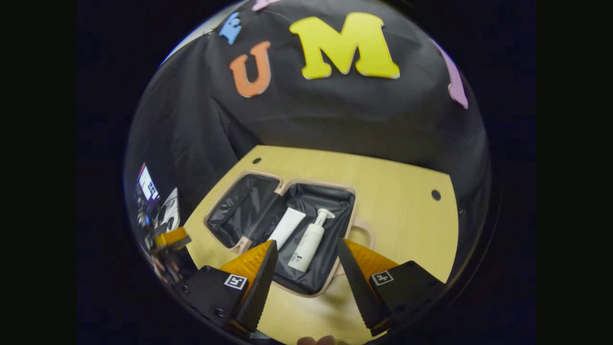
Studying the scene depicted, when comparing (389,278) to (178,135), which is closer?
(389,278)

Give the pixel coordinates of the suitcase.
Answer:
[310, 281]

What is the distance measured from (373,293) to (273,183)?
0.454m

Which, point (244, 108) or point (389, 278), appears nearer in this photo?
point (389, 278)

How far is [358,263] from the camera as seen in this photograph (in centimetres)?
9.8

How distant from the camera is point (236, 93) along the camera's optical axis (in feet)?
1.723

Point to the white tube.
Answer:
[286, 228]

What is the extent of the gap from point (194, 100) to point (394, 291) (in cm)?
91.7

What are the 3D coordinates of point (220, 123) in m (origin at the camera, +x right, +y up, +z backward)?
(-0.411, 0.354, -0.638)

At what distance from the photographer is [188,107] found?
0.528m

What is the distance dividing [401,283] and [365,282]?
0.076ft

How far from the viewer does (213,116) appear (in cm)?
60.0

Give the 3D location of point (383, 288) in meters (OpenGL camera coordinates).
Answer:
(0.044, -0.063, -0.061)

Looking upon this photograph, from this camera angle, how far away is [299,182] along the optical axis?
44.5 centimetres

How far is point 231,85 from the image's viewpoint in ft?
1.611

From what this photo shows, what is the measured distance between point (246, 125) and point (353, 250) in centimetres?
74.3

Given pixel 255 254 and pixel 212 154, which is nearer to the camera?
pixel 255 254

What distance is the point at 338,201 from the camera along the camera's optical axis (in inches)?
16.36

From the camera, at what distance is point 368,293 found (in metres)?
0.065
